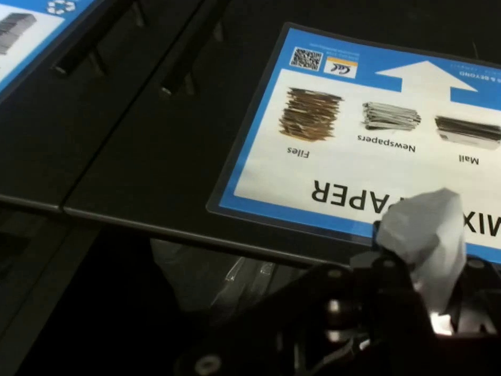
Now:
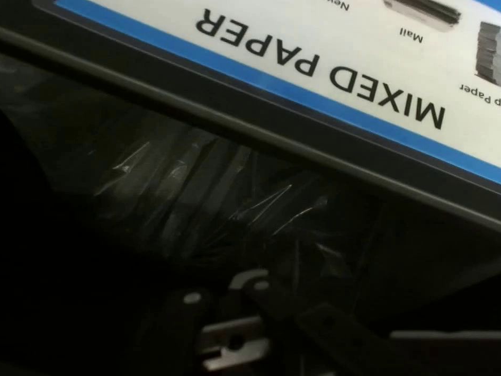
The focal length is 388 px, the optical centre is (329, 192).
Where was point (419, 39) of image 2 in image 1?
[476, 162]
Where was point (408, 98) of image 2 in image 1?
[479, 217]
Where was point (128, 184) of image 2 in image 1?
[232, 289]
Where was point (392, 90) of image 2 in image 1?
[466, 213]
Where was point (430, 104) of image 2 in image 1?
[499, 218]
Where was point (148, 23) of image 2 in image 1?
[279, 203]
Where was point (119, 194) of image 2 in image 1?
[227, 299]
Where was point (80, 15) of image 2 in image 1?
[235, 209]
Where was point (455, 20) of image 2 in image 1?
[500, 136]
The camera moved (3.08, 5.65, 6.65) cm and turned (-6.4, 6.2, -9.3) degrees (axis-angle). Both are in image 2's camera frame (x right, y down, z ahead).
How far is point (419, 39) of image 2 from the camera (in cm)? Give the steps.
Match in image 1: (476, 162)
Lens distortion: small
Without the rotation = (476, 162) rotated by (6.4, -6.2, 9.3) degrees = (437, 140)
Disparity in y = 140 - 39 = 101 px
Pixels from centre = 140 - 192 = -52 px
Depth = (focal length * move down - pixels from centre * move ahead) / disparity = (388 * 5.65 - (-52) * 6.65) / 101 = (2192.2 - (-345.8)) / 101 = 2538 / 101 = 25.1 cm
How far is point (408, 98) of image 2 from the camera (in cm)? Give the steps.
Match in image 1: (479, 217)
Lens distortion: small
Without the rotation = (479, 217) rotated by (6.4, -6.2, 9.3) degrees = (430, 193)
Disparity in y = 193 - 98 = 95 px
Pixels from centre = 193 - 192 = 1 px
Depth = (focal length * move down - pixels from centre * move ahead) / disparity = (388 * 5.65 - 1 * 6.65) / 95 = (2192.2 - 6.65) / 95 = 2185.55 / 95 = 23.0 cm
